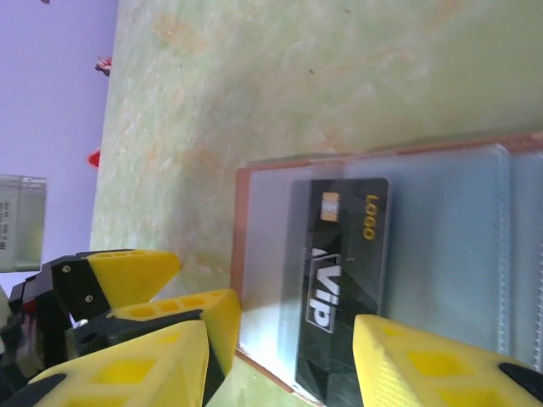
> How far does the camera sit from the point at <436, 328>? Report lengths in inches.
4.0
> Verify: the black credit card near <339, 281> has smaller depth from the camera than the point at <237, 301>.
Yep
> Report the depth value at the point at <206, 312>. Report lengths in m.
0.144
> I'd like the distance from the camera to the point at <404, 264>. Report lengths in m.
0.110
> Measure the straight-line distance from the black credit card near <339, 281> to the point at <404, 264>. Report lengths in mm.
25
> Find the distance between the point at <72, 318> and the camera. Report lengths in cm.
22.4
